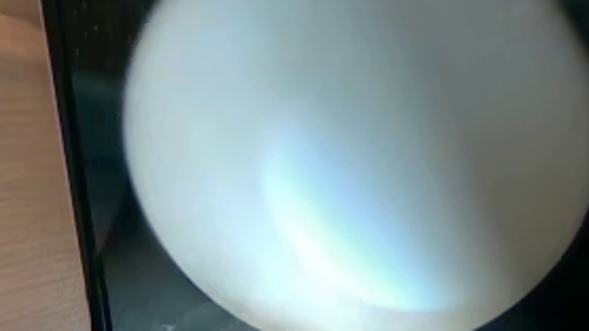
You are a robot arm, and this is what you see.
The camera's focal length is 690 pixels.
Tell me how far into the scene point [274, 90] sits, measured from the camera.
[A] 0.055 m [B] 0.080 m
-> B
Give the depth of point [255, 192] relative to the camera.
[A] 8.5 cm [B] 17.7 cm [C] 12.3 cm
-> A
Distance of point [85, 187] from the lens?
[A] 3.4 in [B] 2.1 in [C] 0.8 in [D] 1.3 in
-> A
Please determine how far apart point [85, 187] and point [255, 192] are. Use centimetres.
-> 2.1 cm.
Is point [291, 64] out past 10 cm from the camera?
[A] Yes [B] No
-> B
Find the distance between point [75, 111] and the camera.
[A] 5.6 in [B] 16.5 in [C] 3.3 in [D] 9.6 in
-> C
